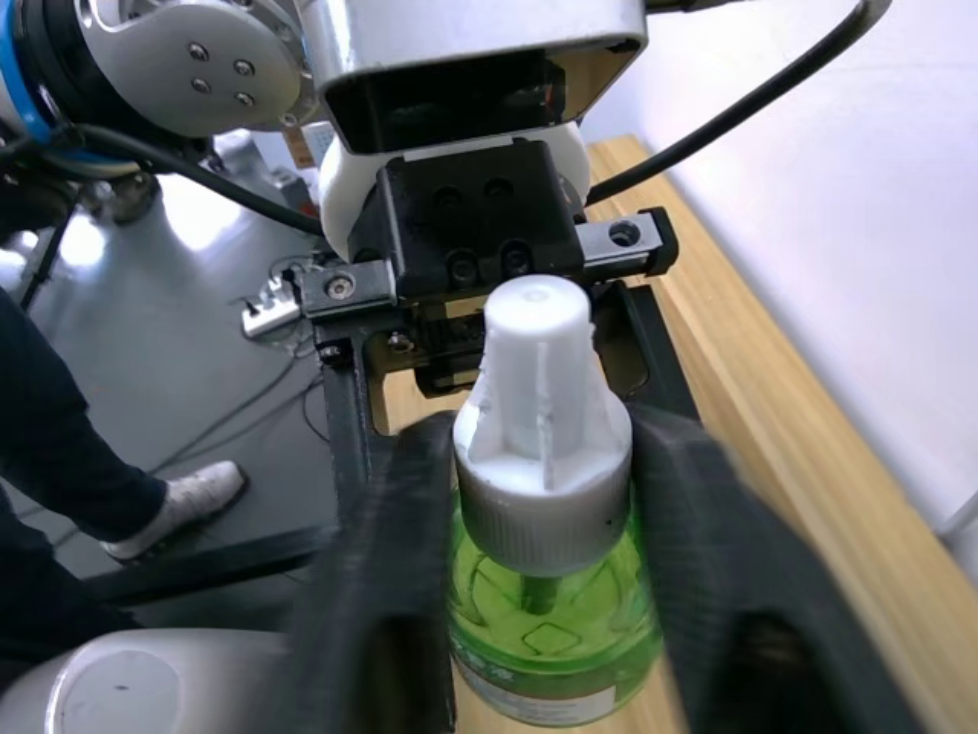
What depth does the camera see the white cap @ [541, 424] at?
2.9 inches
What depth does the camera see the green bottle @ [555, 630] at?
3.8 inches
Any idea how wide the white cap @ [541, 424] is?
1.0 inches
